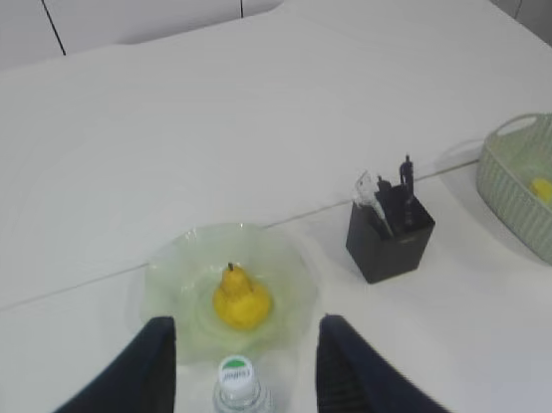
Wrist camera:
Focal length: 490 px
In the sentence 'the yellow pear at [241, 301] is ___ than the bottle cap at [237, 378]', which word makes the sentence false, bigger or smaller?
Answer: Smaller.
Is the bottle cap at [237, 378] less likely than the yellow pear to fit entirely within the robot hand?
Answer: No.
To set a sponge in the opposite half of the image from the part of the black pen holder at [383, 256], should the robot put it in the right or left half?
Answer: Left.
